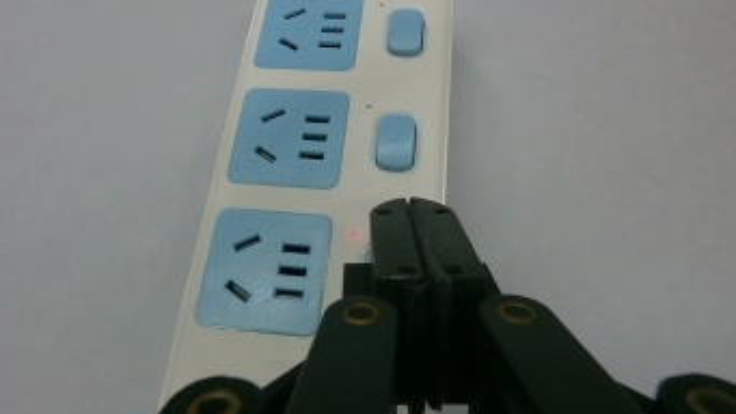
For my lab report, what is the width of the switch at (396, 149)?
Probably around 0.5 inches.

